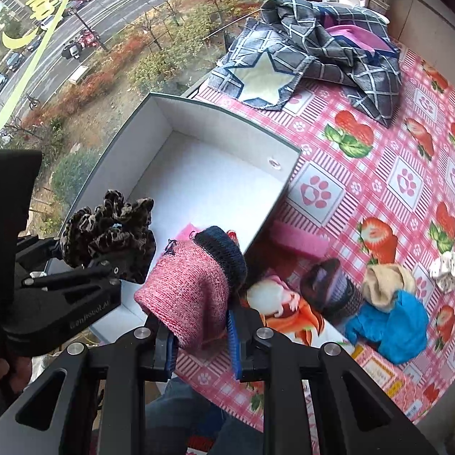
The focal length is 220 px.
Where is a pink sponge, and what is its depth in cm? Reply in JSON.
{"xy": [299, 236], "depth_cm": 23.1}
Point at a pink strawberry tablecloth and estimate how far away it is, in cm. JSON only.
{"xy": [381, 168], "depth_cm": 24.8}
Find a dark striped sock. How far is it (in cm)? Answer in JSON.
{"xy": [331, 286], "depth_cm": 20.4}
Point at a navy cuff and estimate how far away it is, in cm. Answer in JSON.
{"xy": [225, 256], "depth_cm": 10.3}
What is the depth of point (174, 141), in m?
0.32
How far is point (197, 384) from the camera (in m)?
0.26
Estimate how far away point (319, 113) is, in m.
0.28
